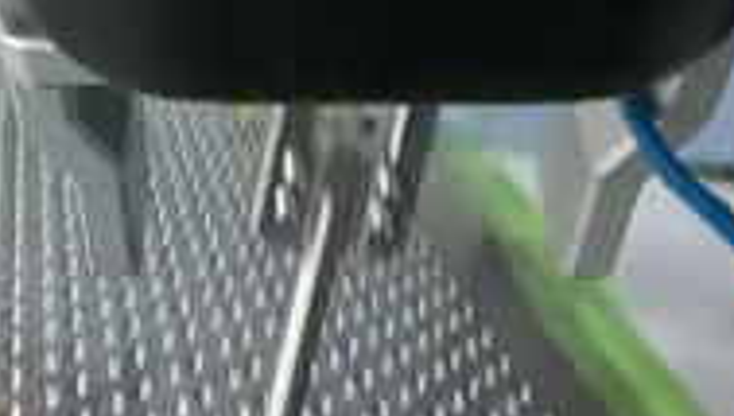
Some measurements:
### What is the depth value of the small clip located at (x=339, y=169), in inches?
8.9

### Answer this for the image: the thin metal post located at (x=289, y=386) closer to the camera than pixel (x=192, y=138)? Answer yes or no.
yes

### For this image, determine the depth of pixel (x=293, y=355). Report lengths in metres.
0.242

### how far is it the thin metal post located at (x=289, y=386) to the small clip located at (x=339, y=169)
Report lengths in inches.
1.9

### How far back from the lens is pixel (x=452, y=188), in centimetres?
62.6

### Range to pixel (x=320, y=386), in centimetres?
39.8

